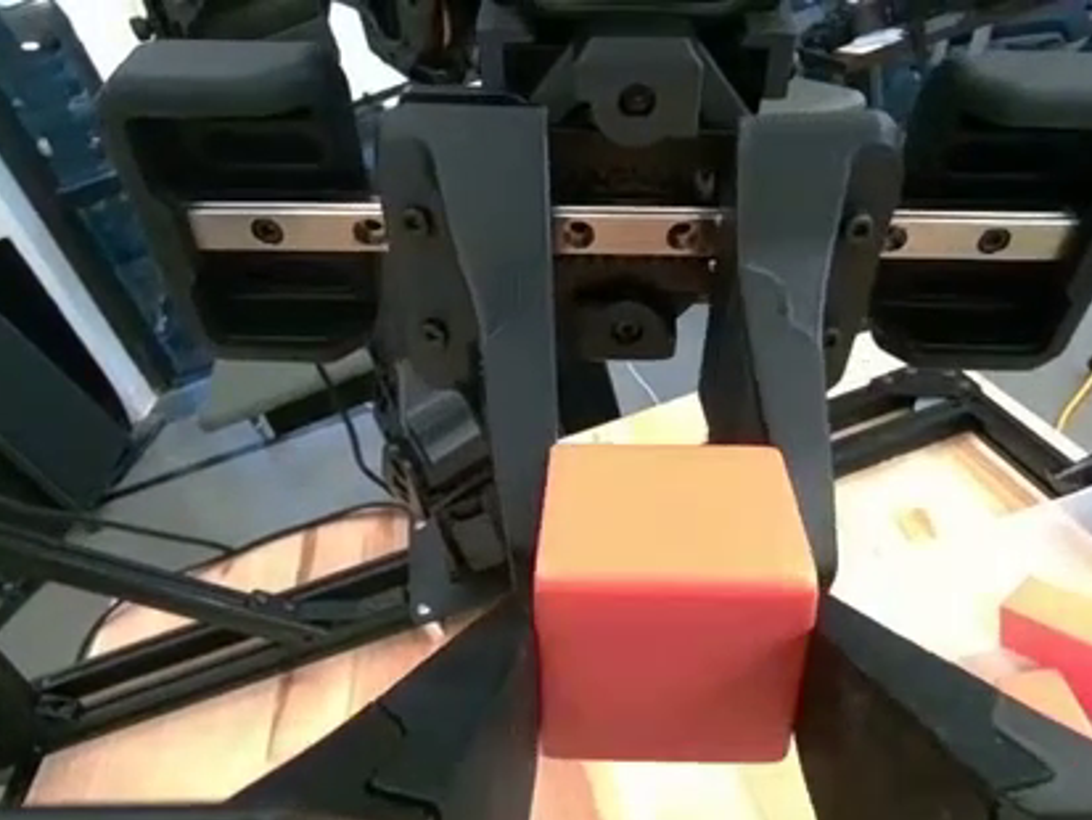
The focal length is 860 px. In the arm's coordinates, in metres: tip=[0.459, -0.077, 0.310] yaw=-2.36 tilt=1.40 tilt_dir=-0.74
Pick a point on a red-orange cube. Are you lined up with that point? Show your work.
Red-orange cube: pixel (672, 554)
Where the gripper would land if lowered straight down: (669, 624)
Gap right in the image ≈ 0.004 m
Gap up in the image ≈ -0.008 m (measured in the arm's xy plane; from this camera angle, the point appears above the landing spot)
Image right, in the arm's axes = (cos(yaw), sin(yaw)) = (cos(-2.36), sin(-2.36)) = (-0.710, -0.704)
Image up, in the arm's axes = (-sin(yaw), cos(yaw)) = (0.704, -0.710)
Move = gap right × image right + gap up × image up = 0.004 × (-0.710, -0.704) + (-0.008) × (0.704, -0.710) = (-0.008, 0.003) m
Goal = tip + move = (0.459, -0.077) + (-0.008, 0.003) = (0.451, -0.074) m
Distance to move = √((-0.008)² + 0.003²) = 0.009 m
Lined up (within 0.02 m)? 0.009 < 0.02, so yes
